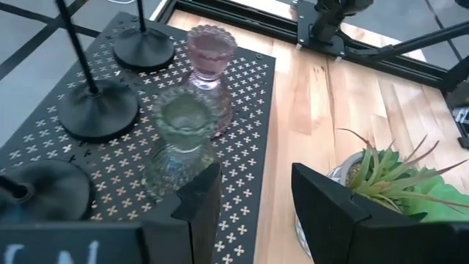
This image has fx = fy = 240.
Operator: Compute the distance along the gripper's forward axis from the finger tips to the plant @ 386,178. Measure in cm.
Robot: 10.0 centimeters.
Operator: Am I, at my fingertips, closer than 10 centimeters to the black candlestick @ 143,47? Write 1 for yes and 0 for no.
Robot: 0
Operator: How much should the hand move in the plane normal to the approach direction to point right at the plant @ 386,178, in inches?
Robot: 5.2 inches right; 2.4 inches down.
